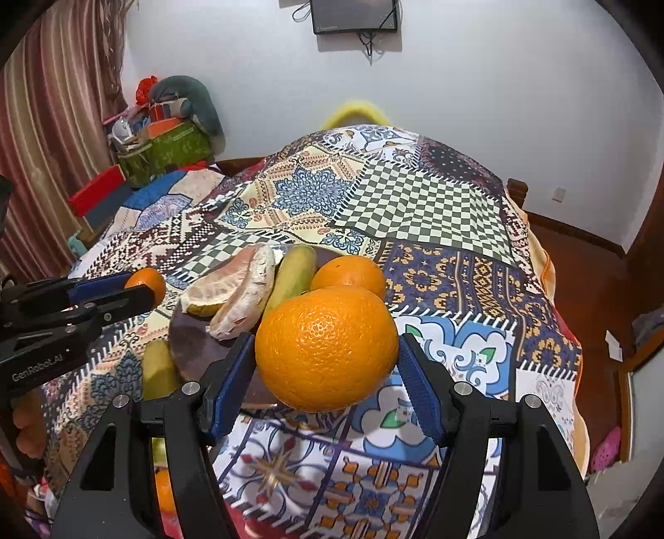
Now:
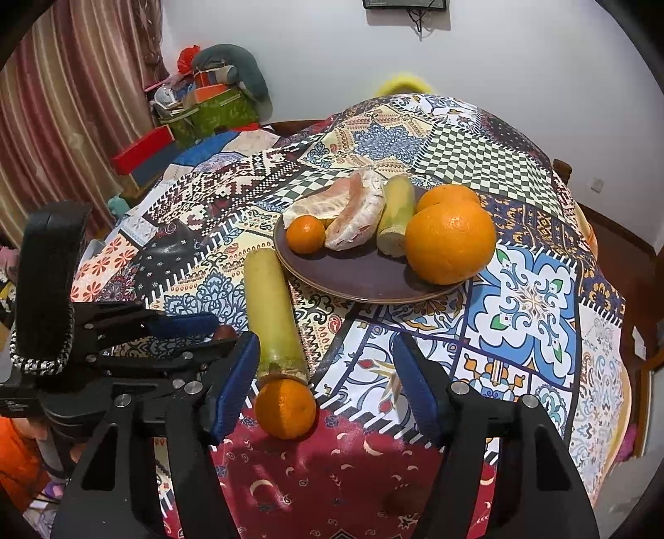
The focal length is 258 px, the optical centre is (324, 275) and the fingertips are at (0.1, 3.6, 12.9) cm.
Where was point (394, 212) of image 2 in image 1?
[279, 297]
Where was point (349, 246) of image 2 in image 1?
[228, 337]
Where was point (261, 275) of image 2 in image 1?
[152, 369]
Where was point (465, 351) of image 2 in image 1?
[345, 454]
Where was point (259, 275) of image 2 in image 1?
[151, 370]
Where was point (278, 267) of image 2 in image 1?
[169, 359]
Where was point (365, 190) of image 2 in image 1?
[249, 274]
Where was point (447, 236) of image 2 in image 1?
[287, 357]
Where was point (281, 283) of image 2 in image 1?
[169, 378]
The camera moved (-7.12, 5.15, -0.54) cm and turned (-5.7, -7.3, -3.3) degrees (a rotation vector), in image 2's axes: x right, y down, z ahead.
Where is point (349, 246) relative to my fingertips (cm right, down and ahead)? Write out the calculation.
In image 1: (228, 337)
Lens distortion: small
Corrected for the turn = (228, 337) rotated by (5.7, 7.3, 3.3) degrees = (263, 304)
Disparity in x = 263 - 349 = -86 px
Pixels from centre = 263 - 324 = -61 px
Depth = (focal length · move right - pixels from centre · move ahead) / disparity = (258 · (-7.12) - (-61) · (-0.54)) / (-86) = (-1836.96 - 32.94) / (-86) = -1869.9 / (-86) = 21.7 cm
Right of the camera = (x - centre x) · depth / focal length = (349 - 324) · 21.7 / 258 = 2.1 cm
Down from the camera = (y - centre y) · depth / focal length = (246 - 275) · 21.7 / 258 = -2.4 cm
Offset = (right, down, depth) - fingertips = (2.1, -2.4, 21.7) - (0.1, 3.6, 12.9) = (2.0, -6.0, 8.8) cm
Between the fingers? no
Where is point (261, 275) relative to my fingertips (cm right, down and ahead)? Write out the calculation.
In image 1: (152, 369)
Lens distortion: too large to triangulate
Depth ≈ 19.0 cm
Right of the camera = (x - centre x) · depth / focal length = (261 - 324) · 19.0 / 258 = -4.6 cm
Down from the camera = (y - centre y) · depth / focal length = (275 - 275) · 19.0 / 258 = 0.0 cm
Offset = (right, down, depth) - fingertips = (-4.6, 0.0, 19.0) - (0.1, 3.6, 12.9) = (-4.7, -3.6, 6.1) cm
Between the fingers? no
